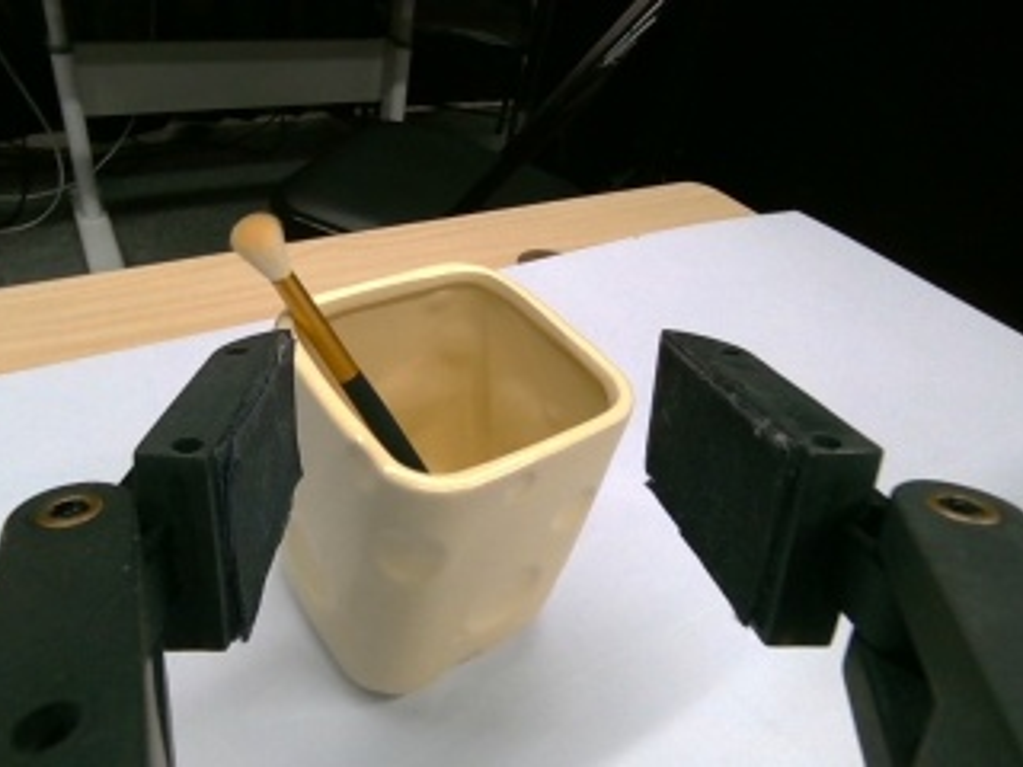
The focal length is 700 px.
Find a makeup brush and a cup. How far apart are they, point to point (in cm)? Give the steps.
Makeup brush: at (254, 238), depth ≈ 18.1 cm
Cup: at (423, 554), depth ≈ 16.9 cm
Gap across the image ≈ 9.1 cm
Depth gap = 18.1 - 16.9 = 1.2 cm
Straight-line distance = √(gap across the image² + depth gap²) = √(9.1² + 1.2²) = 9.2 cm
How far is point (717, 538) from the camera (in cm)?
9.2
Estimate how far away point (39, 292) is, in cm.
39.8
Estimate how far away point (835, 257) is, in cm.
51.4
